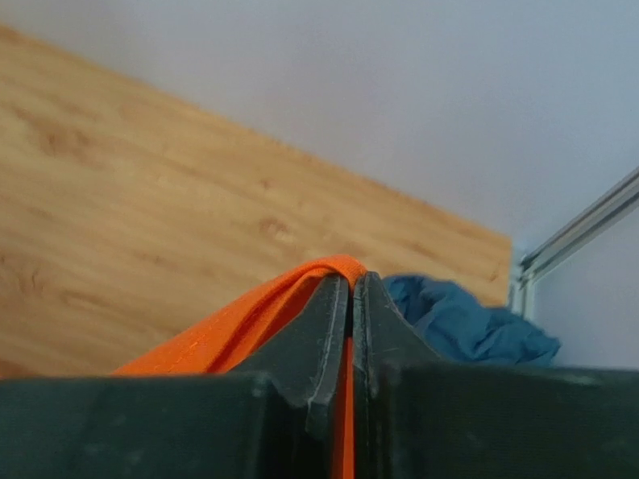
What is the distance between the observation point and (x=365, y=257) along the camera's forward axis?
2.432 ft

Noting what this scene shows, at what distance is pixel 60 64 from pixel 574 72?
70.0 centimetres

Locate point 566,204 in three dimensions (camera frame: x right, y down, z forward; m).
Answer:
(0.361, -0.051, 0.734)

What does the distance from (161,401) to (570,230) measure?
819mm

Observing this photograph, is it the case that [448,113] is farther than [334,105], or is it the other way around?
[334,105]

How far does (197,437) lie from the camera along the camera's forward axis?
0.033 metres

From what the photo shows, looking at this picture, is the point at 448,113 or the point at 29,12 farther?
the point at 29,12

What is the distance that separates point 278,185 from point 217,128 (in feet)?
0.428

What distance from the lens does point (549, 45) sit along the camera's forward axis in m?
0.550

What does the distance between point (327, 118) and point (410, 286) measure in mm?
265

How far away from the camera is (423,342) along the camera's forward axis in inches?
3.66

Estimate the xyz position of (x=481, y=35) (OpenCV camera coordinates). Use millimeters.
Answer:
(182, -230, 565)

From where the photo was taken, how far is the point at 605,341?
62.0 cm

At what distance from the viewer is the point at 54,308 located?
0.602 metres

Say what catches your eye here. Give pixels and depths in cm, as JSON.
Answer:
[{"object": "steel-blue t-shirt", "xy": [463, 321], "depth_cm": 61.4}]

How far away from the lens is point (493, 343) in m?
0.639

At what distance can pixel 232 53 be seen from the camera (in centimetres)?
69.5
